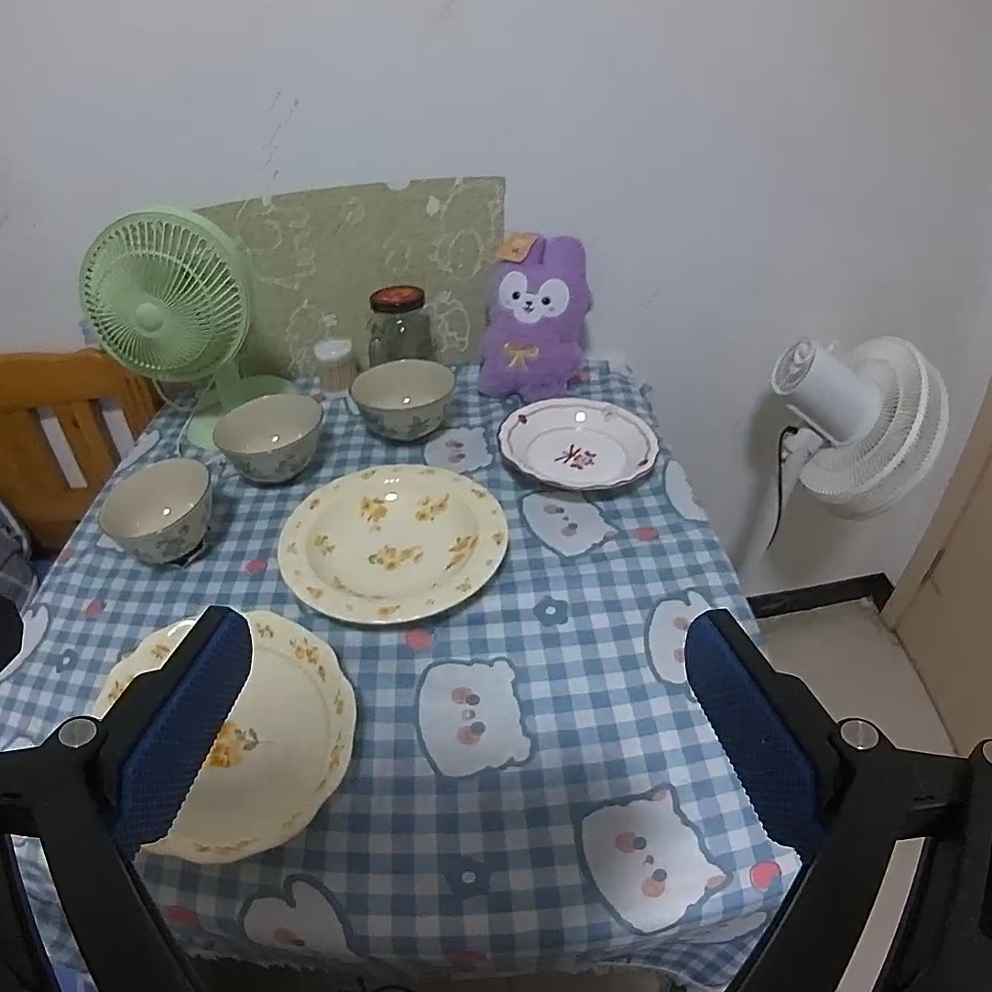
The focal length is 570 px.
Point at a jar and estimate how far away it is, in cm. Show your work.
Location: (397, 309)
Edge pixels: (369, 327), (429, 321)
Span in the image = sqrt((429 - 369)^2 + (327 - 321)^2) = 60 px
True span: about 7.6 cm
Distance from the camera = focal length * true span / span in the image = 570 * 7.6 / 60 = 72.2 cm
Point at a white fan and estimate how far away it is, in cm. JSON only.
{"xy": [876, 404], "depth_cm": 64.4}
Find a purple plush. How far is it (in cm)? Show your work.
Location: (540, 297)
Edge pixels: (488, 309), (582, 324)
Span in the image = sqrt((582 - 488)^2 + (324 - 309)^2) = 95 px
True span: about 12.0 cm
Distance from the camera = focal length * true span / span in the image = 570 * 12.0 / 95 = 72.0 cm
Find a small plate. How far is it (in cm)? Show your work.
Location: (387, 545)
Edge pixels: (278, 545), (506, 545)
Span in the image = 506 - 278 = 228 px
True span: about 20.4 cm
Distance from the camera = focal length * true span / span in the image = 570 * 20.4 / 228 = 51.0 cm
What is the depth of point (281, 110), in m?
0.600
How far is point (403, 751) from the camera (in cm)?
35.5
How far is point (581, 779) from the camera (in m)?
0.329
